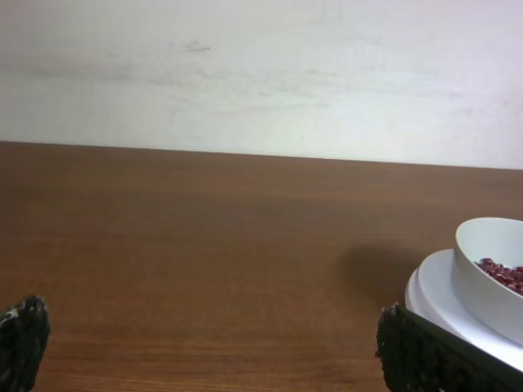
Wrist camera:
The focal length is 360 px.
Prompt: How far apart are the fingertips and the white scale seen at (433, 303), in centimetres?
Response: Estimated at 26.3 centimetres.

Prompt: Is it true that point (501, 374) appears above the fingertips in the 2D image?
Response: No.

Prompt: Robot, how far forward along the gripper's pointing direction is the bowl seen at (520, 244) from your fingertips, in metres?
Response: That'd be 0.190 metres.

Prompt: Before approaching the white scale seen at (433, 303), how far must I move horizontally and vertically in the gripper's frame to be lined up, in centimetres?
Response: Move the gripper 17.4 centimetres to the right and 13.1 centimetres down.

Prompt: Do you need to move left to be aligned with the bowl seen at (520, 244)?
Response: No.

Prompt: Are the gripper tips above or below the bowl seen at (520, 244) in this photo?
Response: The gripper tips appear below the bowl seen at (520, 244) in the photo.

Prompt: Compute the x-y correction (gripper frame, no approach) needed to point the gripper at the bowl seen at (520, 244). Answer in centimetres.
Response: The in-plane displacement from the gripper axis to the bowl seen at (520, 244) amounts to 26.7 centimetres to the right and 10.2 centimetres down.

